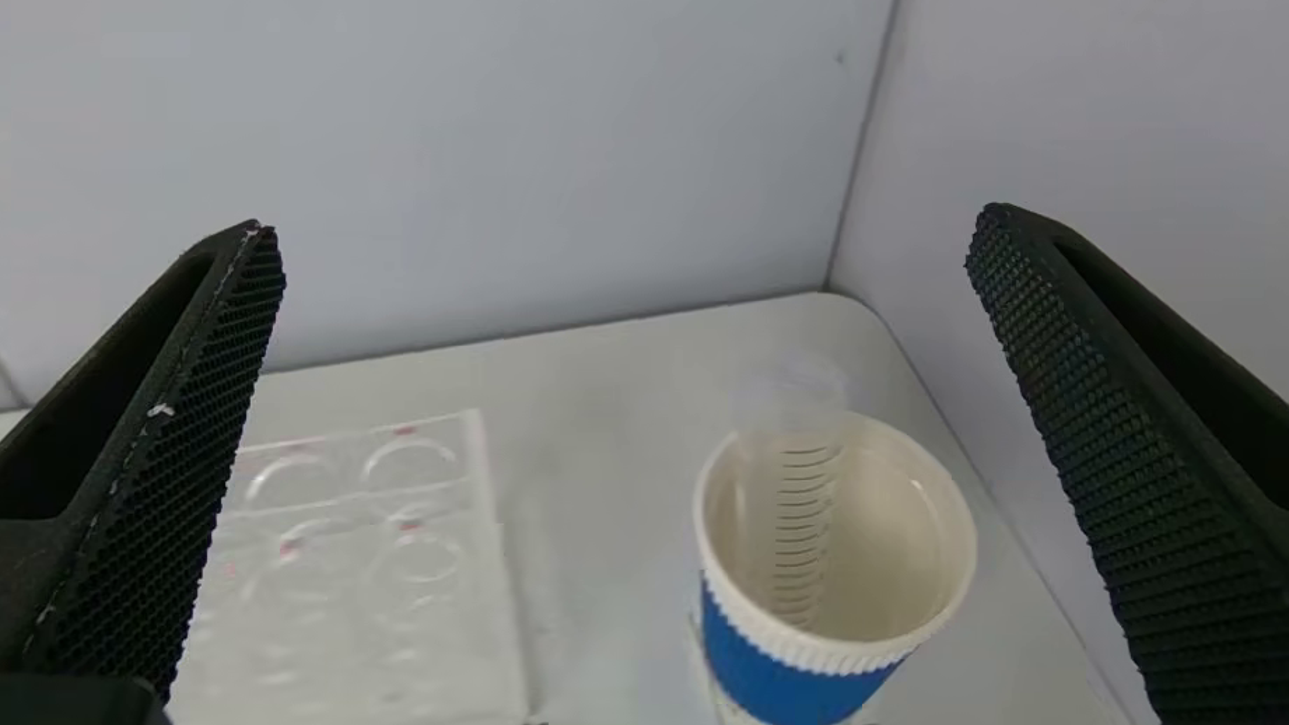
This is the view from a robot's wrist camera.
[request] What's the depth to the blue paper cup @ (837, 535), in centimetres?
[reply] 28 centimetres
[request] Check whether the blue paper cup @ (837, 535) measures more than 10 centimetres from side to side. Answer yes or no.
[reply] No
